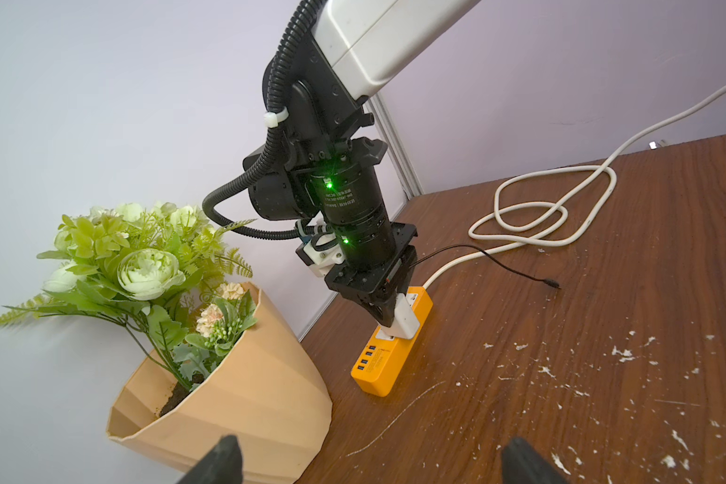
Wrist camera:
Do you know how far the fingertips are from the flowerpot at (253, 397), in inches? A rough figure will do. 10
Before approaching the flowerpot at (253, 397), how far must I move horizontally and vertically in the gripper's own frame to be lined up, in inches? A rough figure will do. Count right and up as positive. (-4, -6)
